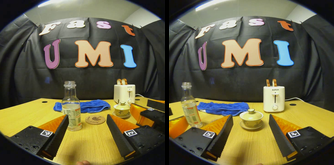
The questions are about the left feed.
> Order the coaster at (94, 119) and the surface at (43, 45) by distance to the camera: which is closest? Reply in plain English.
In this photo, of the coaster at (94, 119) and the surface at (43, 45), the one closer to the camera is the coaster at (94, 119).
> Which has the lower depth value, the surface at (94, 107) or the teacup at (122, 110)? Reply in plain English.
Comparing the surface at (94, 107) with the teacup at (122, 110), the nearer to the camera is the teacup at (122, 110).
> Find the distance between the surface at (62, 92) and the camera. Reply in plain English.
The surface at (62, 92) is at a depth of 72.8 centimeters.
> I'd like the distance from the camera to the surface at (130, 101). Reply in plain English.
The distance from the camera to the surface at (130, 101) is 46.2 centimeters.
